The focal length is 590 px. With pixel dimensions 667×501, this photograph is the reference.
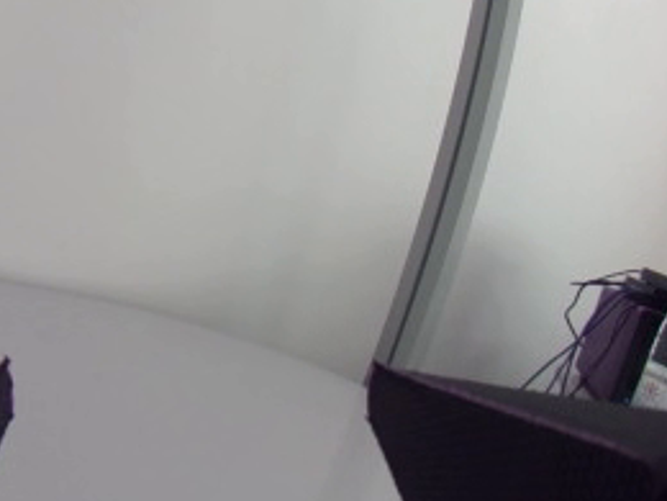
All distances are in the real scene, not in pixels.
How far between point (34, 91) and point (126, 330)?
335 millimetres

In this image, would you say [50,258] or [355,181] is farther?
[355,181]

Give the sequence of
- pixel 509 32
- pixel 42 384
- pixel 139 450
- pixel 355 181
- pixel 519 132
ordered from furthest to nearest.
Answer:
pixel 519 132, pixel 355 181, pixel 509 32, pixel 42 384, pixel 139 450

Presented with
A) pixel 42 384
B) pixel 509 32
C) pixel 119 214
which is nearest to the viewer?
pixel 42 384

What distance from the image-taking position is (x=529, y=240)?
1231mm

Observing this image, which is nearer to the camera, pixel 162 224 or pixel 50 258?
pixel 50 258

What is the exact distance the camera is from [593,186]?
131.9cm

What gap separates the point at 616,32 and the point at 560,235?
0.525 metres

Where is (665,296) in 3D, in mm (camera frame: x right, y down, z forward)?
(616, 86, 944)

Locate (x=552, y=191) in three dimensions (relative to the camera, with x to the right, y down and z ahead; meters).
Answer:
(0.495, -0.124, 1.237)

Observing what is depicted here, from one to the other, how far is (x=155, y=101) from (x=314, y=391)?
437 millimetres

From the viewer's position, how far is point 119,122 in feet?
2.401

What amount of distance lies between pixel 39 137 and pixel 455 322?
84.9 cm

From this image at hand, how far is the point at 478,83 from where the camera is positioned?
0.722m

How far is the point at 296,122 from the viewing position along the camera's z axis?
0.865 m

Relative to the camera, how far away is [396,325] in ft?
2.565

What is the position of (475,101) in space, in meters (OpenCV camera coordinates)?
(0.189, -0.187, 0.724)

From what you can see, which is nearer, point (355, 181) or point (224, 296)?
point (224, 296)

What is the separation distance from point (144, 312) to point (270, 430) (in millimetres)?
306

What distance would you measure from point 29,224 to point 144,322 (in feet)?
0.677

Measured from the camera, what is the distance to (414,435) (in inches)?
3.68

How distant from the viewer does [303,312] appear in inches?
37.83

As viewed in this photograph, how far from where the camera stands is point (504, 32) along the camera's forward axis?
69.5cm
